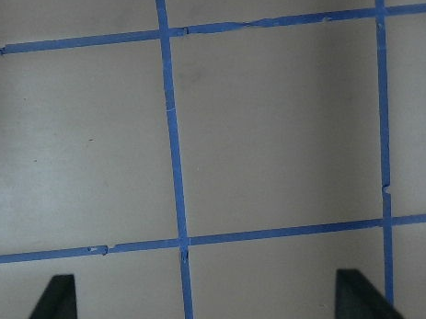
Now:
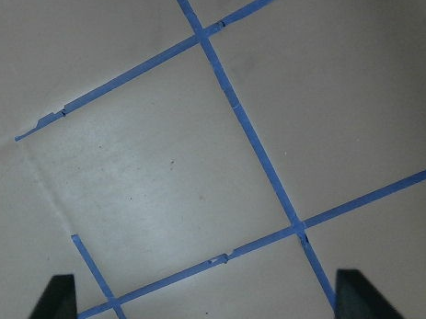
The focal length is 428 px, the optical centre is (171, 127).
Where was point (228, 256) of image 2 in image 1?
[108, 250]
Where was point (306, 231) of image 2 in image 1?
[189, 248]
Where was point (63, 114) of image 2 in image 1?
[1, 53]
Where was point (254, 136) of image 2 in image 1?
[176, 143]
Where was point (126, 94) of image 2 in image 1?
[72, 58]
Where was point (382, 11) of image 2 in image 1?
[321, 76]
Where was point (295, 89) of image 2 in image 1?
[227, 114]
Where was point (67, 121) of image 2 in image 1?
[2, 61]
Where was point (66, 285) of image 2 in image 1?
on the gripper
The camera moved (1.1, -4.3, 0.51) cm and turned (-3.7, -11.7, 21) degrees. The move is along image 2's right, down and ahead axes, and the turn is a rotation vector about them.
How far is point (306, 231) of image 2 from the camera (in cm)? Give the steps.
Same point in image 1: (189, 248)
Lens distortion: small
Corrected for the turn = (189, 248) rotated by (3.7, 11.7, -21) degrees = (315, 192)
Parallax in y = 192 − 231 = -39 px
Pixels from centre = 192 − 127 = 65 px
Depth = (focal length × move down − pixels from centre × move ahead) ÷ parallax = (428 × (-4.3) − 65 × 0.51) ÷ (-39) = (-1840.4 − 33.15) ÷ (-39) = -1873.55 ÷ (-39) = 48.0 cm
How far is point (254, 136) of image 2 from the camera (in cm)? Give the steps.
Same point in image 1: (176, 143)
Lens distortion: small
Corrected for the turn = (176, 143) rotated by (3.7, 11.7, -21) degrees = (263, 97)
Parallax in y = 97 − 136 = -39 px
Pixels from centre = 97 − 127 = -30 px
Depth = (focal length × move down − pixels from centre × move ahead) ÷ parallax = (428 × (-4.3) − (-30) × 0.51) ÷ (-39) = (-1840.4 − (-15.3)) ÷ (-39) = -1825.1 ÷ (-39) = 46.8 cm
